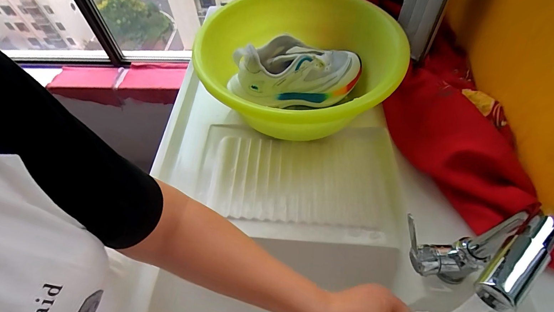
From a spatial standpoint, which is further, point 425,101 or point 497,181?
point 425,101

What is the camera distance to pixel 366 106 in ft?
1.45

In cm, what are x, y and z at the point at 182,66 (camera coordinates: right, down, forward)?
(-40.2, -37.7, 118.1)

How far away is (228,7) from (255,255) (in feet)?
2.48

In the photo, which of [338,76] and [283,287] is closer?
[283,287]

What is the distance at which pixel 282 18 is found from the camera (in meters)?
0.67

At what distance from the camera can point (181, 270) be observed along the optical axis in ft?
1.10

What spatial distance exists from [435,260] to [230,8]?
821mm

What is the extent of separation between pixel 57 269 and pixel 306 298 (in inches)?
9.52

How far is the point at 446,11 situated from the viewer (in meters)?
0.62

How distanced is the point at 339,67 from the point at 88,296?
21.68 inches

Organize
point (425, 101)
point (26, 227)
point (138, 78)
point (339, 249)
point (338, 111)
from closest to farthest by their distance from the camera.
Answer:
point (26, 227) → point (338, 111) → point (339, 249) → point (425, 101) → point (138, 78)

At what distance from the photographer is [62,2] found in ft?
3.40

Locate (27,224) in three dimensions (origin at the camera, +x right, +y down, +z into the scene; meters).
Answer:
(-0.167, 0.046, 0.186)

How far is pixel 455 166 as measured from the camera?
1.518 ft

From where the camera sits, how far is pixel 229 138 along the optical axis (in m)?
0.58

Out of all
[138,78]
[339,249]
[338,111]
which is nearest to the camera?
[338,111]

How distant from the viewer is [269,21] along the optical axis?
0.73 meters

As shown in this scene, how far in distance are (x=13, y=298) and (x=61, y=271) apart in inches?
1.17

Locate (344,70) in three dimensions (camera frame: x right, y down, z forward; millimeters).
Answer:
(143, -182, 593)

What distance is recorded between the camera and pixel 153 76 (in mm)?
1178

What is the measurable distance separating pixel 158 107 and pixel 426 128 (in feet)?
3.46

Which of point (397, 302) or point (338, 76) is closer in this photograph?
point (397, 302)
